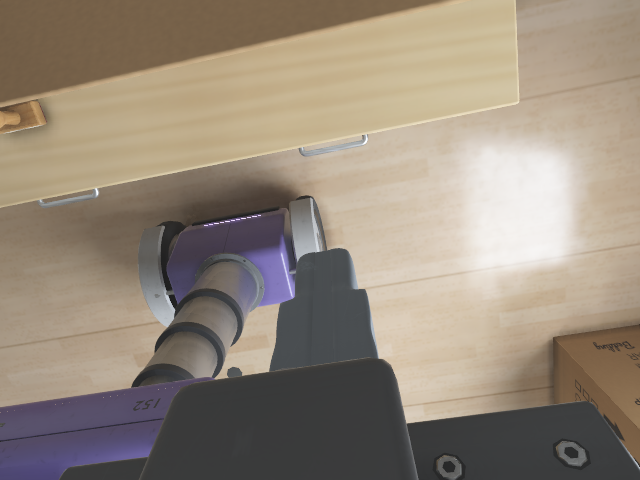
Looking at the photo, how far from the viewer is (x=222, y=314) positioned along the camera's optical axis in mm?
882

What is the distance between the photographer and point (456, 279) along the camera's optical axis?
1.505 m

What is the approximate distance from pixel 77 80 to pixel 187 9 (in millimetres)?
76

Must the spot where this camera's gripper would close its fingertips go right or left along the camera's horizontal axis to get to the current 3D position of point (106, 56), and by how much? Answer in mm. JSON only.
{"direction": "left", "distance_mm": 128}

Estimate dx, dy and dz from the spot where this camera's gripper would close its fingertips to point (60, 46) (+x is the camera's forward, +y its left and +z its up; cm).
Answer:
(8.5, 16.1, 13.3)

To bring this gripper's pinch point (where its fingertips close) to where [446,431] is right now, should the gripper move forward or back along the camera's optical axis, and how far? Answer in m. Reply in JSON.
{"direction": "back", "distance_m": 0.092}

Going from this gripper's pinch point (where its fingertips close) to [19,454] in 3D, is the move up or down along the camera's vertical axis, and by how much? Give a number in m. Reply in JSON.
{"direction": "down", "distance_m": 0.209}

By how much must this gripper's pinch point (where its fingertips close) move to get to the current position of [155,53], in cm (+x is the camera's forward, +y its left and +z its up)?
(7.1, 9.8, 12.2)

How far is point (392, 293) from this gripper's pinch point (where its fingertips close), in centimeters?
141.5

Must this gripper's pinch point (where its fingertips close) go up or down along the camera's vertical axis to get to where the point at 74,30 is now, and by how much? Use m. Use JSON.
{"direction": "up", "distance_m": 0.145}

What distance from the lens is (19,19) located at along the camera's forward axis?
10.16 inches

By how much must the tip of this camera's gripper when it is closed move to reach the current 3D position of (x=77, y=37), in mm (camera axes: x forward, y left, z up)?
(86, 151, 139)

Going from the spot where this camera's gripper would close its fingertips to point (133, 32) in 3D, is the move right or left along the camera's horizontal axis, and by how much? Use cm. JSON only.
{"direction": "left", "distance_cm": 11.4}

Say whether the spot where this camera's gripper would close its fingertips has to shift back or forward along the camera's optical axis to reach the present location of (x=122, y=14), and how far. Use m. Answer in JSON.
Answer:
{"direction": "forward", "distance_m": 0.087}

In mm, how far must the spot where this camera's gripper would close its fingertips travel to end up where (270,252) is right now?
955

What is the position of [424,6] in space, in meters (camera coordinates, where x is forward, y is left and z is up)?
(0.211, -0.055, 0.123)

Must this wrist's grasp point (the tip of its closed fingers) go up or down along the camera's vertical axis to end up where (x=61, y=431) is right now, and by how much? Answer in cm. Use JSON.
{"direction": "down", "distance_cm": 19.1}

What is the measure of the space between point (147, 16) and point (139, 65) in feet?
0.124

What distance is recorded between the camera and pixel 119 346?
1.656 metres

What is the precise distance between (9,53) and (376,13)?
225mm
